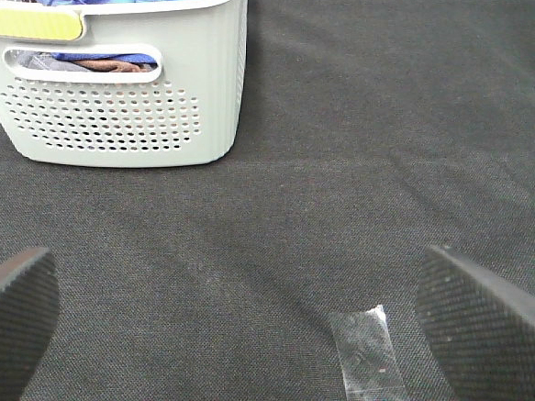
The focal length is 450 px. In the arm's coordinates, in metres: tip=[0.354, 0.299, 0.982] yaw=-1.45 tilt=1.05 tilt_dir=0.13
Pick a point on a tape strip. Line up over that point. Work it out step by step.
Tape strip: at (365, 347)
Going straight down, the gripper lands: below the picture
Offset right in the picture ≈ 0.099 m
Offset up in the picture ≈ 0.061 m
Picture right, in the arm's axes = (cos(yaw), sin(yaw)) = (cos(-1.45), sin(-1.45)) = (0.121, -0.993)
Picture up, in the arm's axes = (-sin(yaw), cos(yaw)) = (0.993, 0.121)
Move = offset right · picture right + offset up · picture up = 0.099 · (0.121, -0.993) + 0.061 · (0.993, 0.121) = (0.073, -0.091) m
Target = tip + move = (0.354, 0.299) + (0.073, -0.091) = (0.427, 0.208) m
Length of the move = √(0.073² + (-0.091)²) = 0.117 m
Lined up before moving (within 0.02 m)? 0.117 ≥ 0.02, so no
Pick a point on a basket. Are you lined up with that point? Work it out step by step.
Basket: at (132, 98)
Going straight down, the gripper lands: below the picture
Offset right in the picture ≈ -0.088 m
Offset up in the picture ≈ 0.234 m
Picture right, in the arm's axes = (cos(yaw), sin(yaw)) = (cos(-1.45), sin(-1.45)) = (0.121, -0.993)
Picture up, in the arm's axes = (-sin(yaw), cos(yaw)) = (0.993, 0.121)
Move = offset right · picture right + offset up · picture up = -0.088 · (0.121, -0.993) + 0.234 · (0.993, 0.121) = (0.222, 0.116) m
Target = tip + move = (0.354, 0.299) + (0.222, 0.116) = (0.576, 0.415) m
Length of the move = √(0.222² + 0.116²) = 0.250 m
Lined up (within 0.02 m)? 0.250 ≥ 0.02, so no
